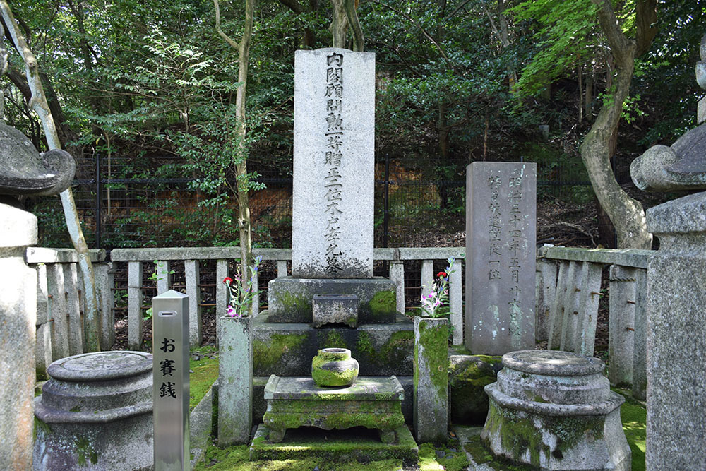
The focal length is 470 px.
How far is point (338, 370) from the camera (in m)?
3.445
